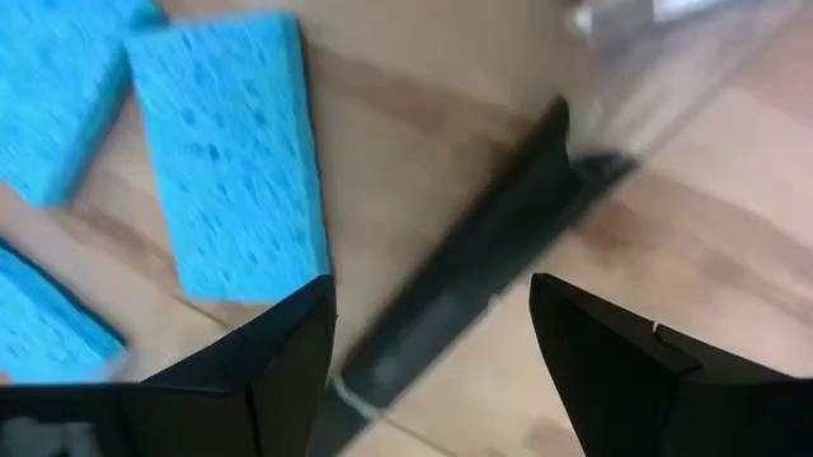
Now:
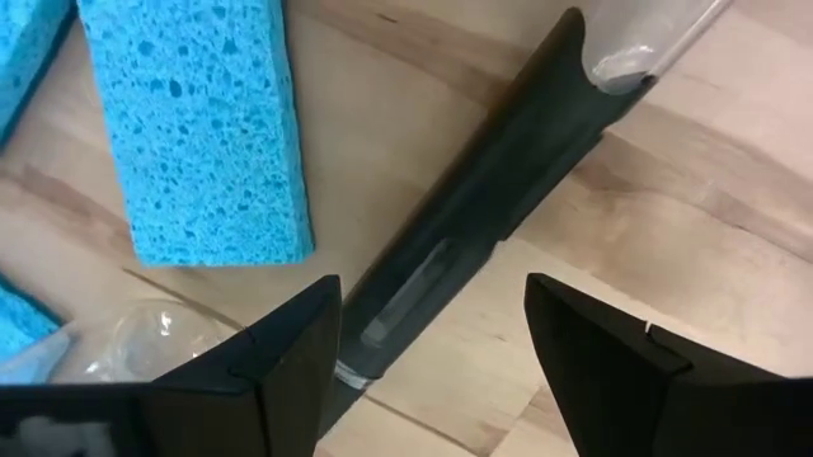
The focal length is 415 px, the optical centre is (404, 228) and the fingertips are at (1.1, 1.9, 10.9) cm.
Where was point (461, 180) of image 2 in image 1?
[467, 238]
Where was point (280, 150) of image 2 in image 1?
[302, 205]
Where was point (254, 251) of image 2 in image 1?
[281, 292]
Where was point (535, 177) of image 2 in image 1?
[532, 234]
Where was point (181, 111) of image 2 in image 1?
[218, 171]
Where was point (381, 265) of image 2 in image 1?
[396, 306]
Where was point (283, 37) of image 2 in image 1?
[307, 109]
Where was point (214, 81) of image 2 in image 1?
[246, 148]
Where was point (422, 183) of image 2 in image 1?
[433, 236]
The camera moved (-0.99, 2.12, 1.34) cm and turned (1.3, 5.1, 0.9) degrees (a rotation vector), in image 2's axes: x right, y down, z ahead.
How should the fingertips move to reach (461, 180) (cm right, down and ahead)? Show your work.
Same point in image 1: (467, 238)
Lens distortion: small
With the camera's turn undone = (467, 238) rotated by (-1.3, -5.1, -0.9) degrees = (430, 247)
Disparity in y = 247 - 180 = 67 px
Pixels from centre = 247 - 228 = 19 px
Depth = (focal length * move down - pixels from centre * move ahead) / disparity = (415 * 2.12 - 19 * 1.34) / 67 = (879.8 - 25.46) / 67 = 854.34 / 67 = 12.8 cm
Right of the camera = (x - centre x) * depth / focal length = (461 - 404) * 12.8 / 415 = 1.8 cm
Down from the camera = (y - centre y) * depth / focal length = (180 - 228) * 12.8 / 415 = -1.5 cm
Offset = (right, down, depth) - fingertips = (1.8, -1.5, 12.8) - (1.1, 1.9, 10.9) = (0.7, -3.4, 1.9) cm
Would closing now pinch that exact spot? no
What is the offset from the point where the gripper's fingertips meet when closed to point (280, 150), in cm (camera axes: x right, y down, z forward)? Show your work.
Same point in image 1: (302, 205)
Lens distortion: small
With the camera's turn undone = (302, 205) rotated by (-1.3, -5.1, -0.9) degrees = (262, 216)
Disparity in y = 216 - 150 = 66 px
Pixels from centre = 216 - 228 = -12 px
Depth = (focal length * move down - pixels from centre * move ahead) / disparity = (415 * 2.12 - (-12) * 1.34) / 66 = (879.8 - (-16.08)) / 66 = 895.88 / 66 = 13.6 cm
Right of the camera = (x - centre x) * depth / focal length = (280 - 404) * 13.6 / 415 = -4.1 cm
Down from the camera = (y - centre y) * depth / focal length = (150 - 228) * 13.6 / 415 = -2.6 cm
Offset = (right, down, depth) - fingertips = (-4.1, -2.6, 13.6) - (1.1, 1.9, 10.9) = (-5.2, -4.5, 2.7) cm
Would closing now pinch that exact spot? no
